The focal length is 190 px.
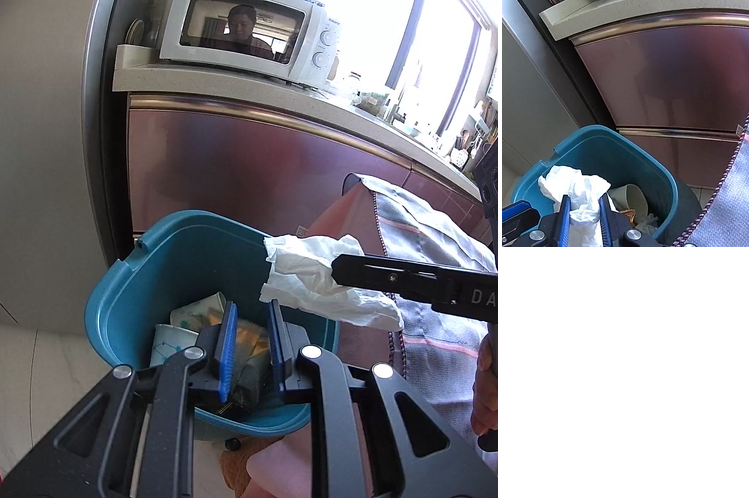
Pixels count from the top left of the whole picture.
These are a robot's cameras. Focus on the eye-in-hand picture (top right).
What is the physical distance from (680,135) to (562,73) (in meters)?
0.374

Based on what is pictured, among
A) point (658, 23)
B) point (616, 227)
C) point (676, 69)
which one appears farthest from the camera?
point (676, 69)

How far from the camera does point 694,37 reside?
1.072 ft

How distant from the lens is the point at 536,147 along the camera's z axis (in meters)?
0.714

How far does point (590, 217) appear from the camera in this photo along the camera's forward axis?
0.100 metres

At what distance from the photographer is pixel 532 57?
38.1cm

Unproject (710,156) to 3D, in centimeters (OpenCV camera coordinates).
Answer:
(27.9, 9.4, 55.5)

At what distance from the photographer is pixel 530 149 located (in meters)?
0.752

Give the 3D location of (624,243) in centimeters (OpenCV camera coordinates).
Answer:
(0.2, 5.1, 6.8)

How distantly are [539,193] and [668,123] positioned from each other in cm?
39.9

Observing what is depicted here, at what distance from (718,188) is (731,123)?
1.336 ft

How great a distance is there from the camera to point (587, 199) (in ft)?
0.354

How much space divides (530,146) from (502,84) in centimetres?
35.6

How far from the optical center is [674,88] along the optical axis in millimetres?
439

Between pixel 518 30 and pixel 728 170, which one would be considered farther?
pixel 518 30

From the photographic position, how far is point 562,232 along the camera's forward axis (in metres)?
0.070

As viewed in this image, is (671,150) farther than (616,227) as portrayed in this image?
Yes

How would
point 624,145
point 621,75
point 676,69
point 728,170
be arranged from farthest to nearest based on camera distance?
point 621,75 → point 676,69 → point 624,145 → point 728,170

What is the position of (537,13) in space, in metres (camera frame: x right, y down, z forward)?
(-0.198, -0.295, 0.379)

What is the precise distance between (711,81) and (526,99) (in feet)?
1.615

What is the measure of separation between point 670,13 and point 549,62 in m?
0.307

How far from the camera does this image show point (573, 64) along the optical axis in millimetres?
490

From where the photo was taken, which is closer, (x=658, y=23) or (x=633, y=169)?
(x=633, y=169)
